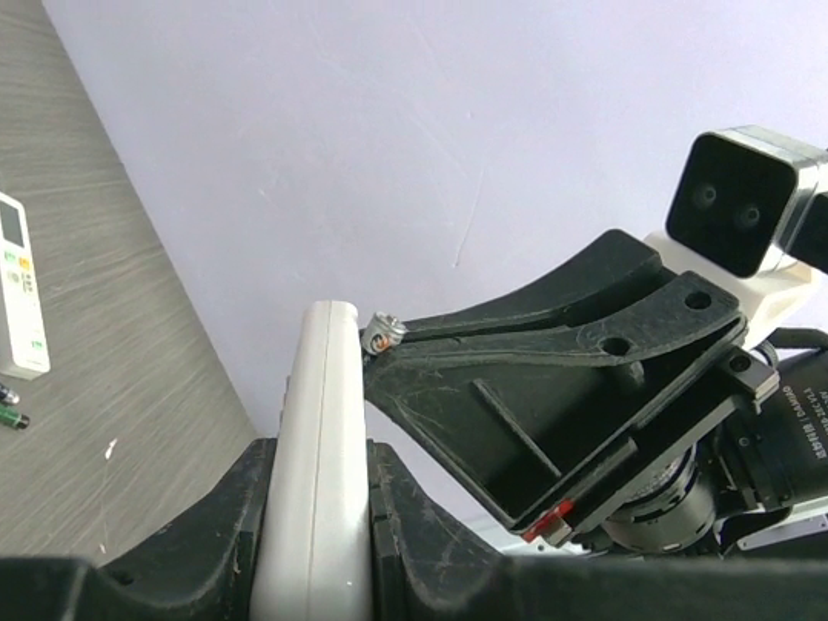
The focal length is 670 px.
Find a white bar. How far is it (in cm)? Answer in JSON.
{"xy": [311, 598], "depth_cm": 8.9}
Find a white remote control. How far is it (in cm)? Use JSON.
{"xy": [22, 360], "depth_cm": 47.5}
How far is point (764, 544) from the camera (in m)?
0.895
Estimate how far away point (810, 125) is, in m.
0.692
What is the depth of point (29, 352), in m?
0.484
